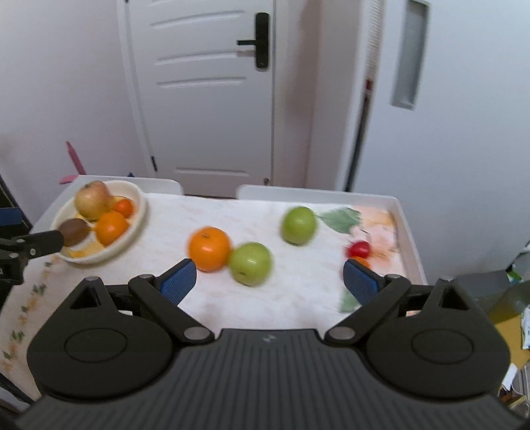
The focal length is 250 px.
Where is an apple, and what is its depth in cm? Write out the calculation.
Position in the image: (251, 262)
Edge pixels: (231, 256), (270, 270)
Apparent size = sqrt((270 - 231)**2 + (270 - 256)**2) = 41 px
Real size ~ 5.1 cm
Depth = focal length * real size / apparent size = 250 * 5.1 / 41 = 31.1 cm
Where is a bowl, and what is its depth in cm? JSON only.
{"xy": [124, 189], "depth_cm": 41.8}
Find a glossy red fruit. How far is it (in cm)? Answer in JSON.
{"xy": [361, 248], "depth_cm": 32.3}
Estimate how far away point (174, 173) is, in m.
1.502
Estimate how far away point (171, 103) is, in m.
1.177
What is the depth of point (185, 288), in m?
0.114
